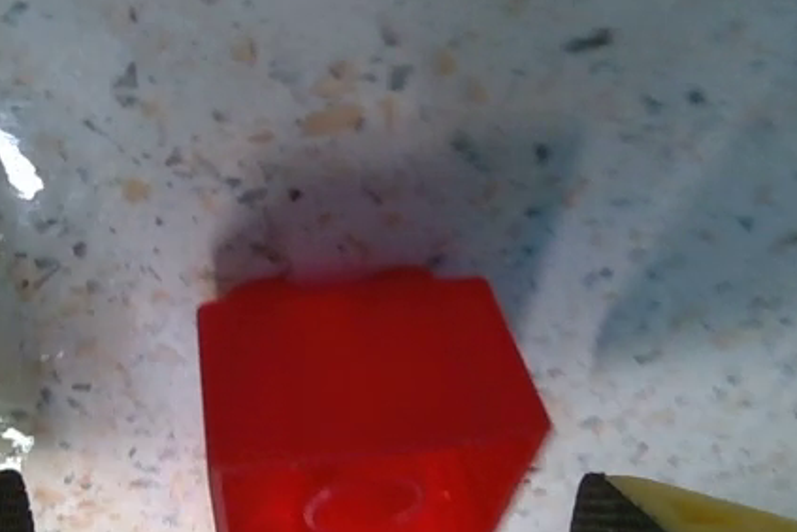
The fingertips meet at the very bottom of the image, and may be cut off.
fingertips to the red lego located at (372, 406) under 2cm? No
